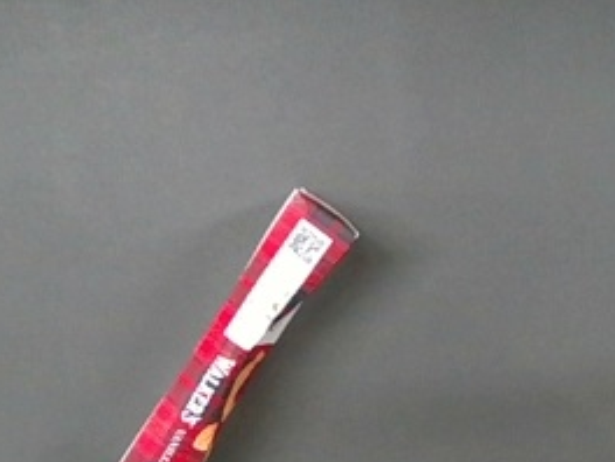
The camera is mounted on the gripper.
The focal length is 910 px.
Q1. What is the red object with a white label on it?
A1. A Walkers box

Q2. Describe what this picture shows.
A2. A narrow red Walkers box with a white label and a square printed code lies on a plain grey surface, partly cut off by the bottom of the picture.

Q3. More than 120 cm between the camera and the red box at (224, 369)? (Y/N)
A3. N.

